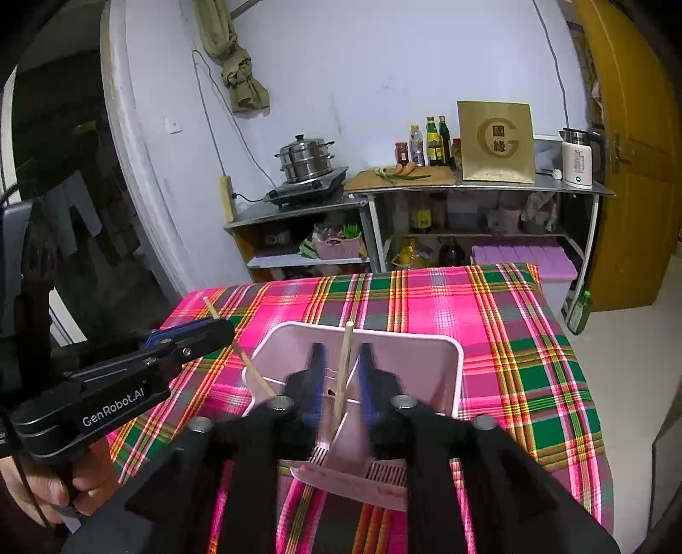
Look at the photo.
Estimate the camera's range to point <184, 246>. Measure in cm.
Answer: approximately 102.4 cm
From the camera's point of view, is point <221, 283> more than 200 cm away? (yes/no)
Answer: no
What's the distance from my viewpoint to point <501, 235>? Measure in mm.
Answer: approximately 1124 mm
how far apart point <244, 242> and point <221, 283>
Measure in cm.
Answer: approximately 25.5 cm
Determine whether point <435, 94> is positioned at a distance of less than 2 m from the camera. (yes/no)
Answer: yes
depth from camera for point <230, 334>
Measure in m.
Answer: approximately 0.153 m
